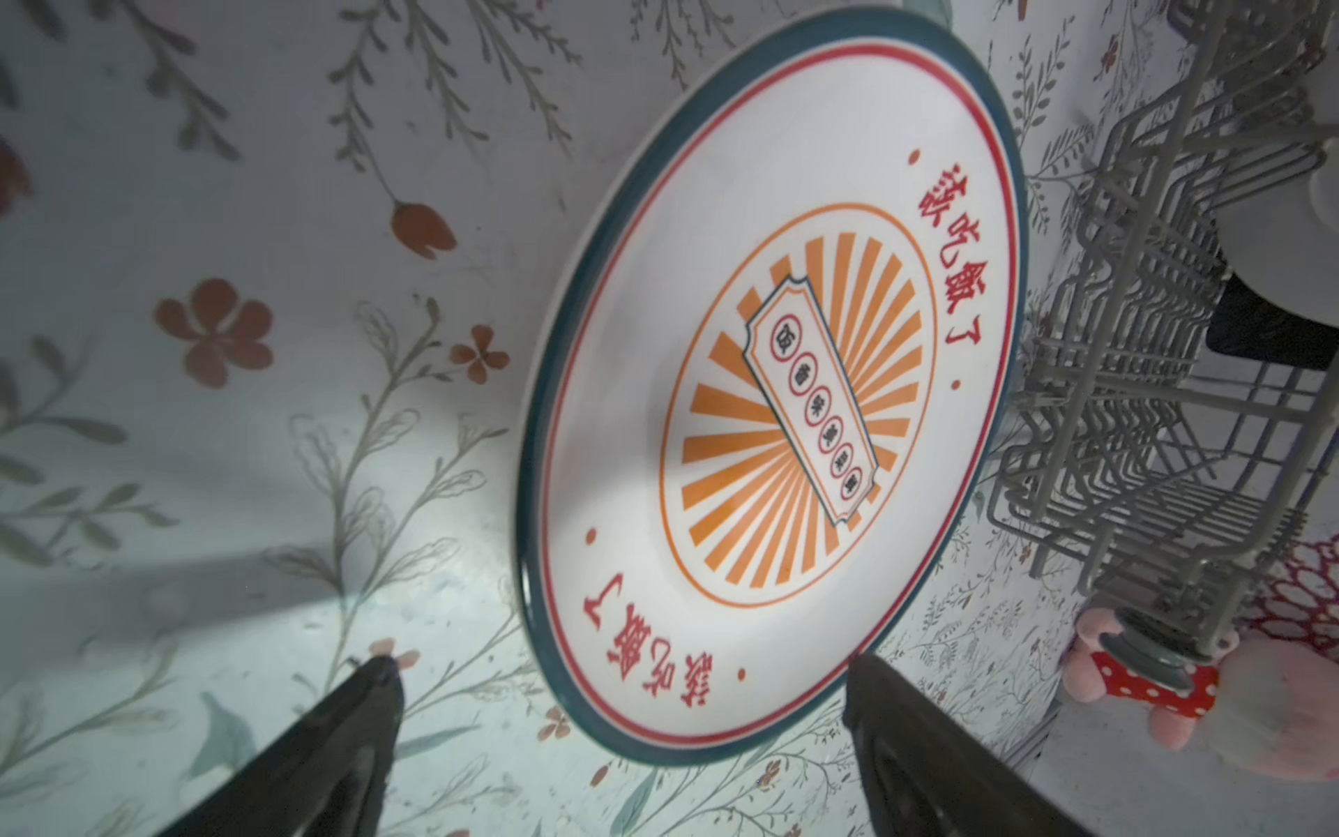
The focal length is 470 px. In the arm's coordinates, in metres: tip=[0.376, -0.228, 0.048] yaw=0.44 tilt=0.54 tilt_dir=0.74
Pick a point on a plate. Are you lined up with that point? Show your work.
Plate: pixel (778, 344)
Going straight down, the gripper lands at: (617, 648)
Gap right in the picture ≈ 0.055 m
Gap up in the picture ≈ 0.056 m
Picture right, in the arm's axes = (cos(yaw), sin(yaw)) = (cos(0.44), sin(0.44)) = (0.905, 0.426)
Picture up, in the arm's axes = (-sin(yaw), cos(yaw)) = (-0.426, 0.905)
Move = gap right × picture right + gap up × picture up = 0.055 × (0.905, 0.426) + 0.056 × (-0.426, 0.905) = (0.026, 0.074) m
Target = tip + move = (0.376, -0.228) + (0.026, 0.074) = (0.402, -0.154) m
Length of the move = √(0.026² + 0.074²) = 0.078 m
Lined up (within 0.02 m)? 0.078 ≥ 0.02, so no
